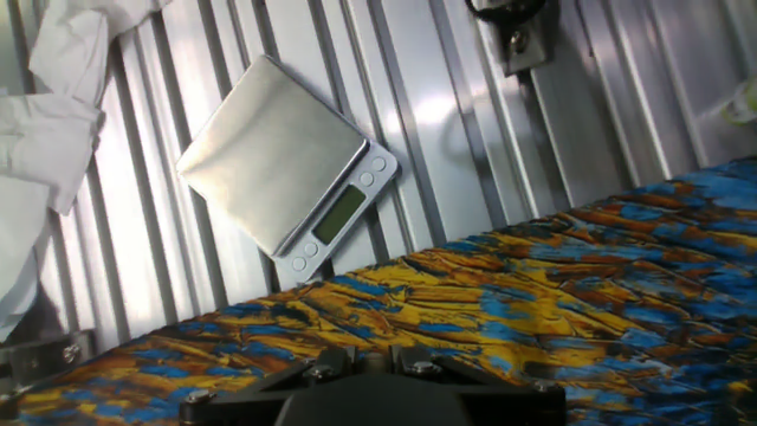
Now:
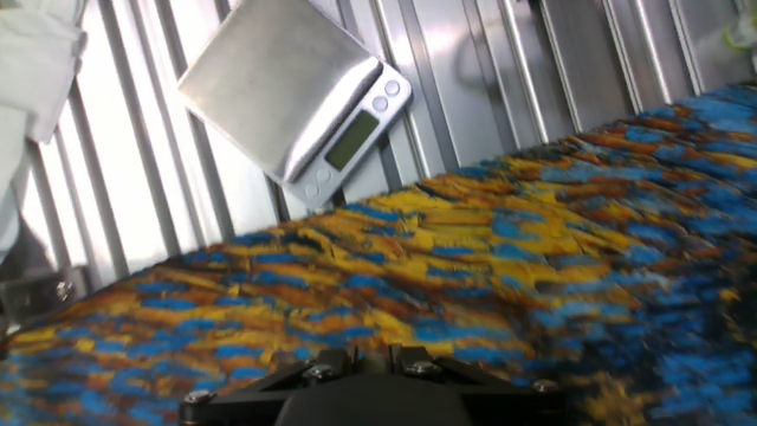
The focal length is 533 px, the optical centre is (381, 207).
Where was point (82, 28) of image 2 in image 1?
[101, 109]
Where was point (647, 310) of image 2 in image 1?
[646, 399]
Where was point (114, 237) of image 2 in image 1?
[119, 304]
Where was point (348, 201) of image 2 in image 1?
[336, 275]
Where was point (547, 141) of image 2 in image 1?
[537, 217]
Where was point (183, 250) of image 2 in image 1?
[180, 318]
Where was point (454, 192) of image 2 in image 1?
[442, 267]
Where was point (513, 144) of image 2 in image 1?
[503, 221]
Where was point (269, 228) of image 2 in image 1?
[259, 299]
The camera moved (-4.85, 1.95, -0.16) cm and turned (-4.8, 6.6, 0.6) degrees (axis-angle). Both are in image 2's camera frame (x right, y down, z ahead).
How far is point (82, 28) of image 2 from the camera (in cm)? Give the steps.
Same point in image 1: (101, 109)
Lens distortion: small
Corrected for the turn = (101, 109) rotated by (4.8, -6.6, -0.6) degrees = (9, 57)
Disparity in x = 9 - 82 = -73 px
Pixels from centre = 9 - 381 = -372 px
Depth = (focal length * move right - pixels from centre * move ahead) / disparity = (533 * (-4.85) - (-372) * (-0.16)) / (-73) = (-2585.05 - 59.52) / (-73) = -2644.57 / (-73) = 36.2 cm
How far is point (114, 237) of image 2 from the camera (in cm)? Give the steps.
Same point in image 1: (119, 304)
Lens distortion: small
Corrected for the turn = (119, 304) rotated by (4.8, -6.6, -0.6) degrees = (43, 267)
Disparity in x = 43 - 114 = -71 px
Pixels from centre = 43 - 381 = -338 px
Depth = (focal length * move right - pixels from centre * move ahead) / disparity = (533 * (-4.85) - (-338) * (-0.16)) / (-71) = (-2585.05 - 54.08) / (-71) = -2639.13 / (-71) = 37.2 cm
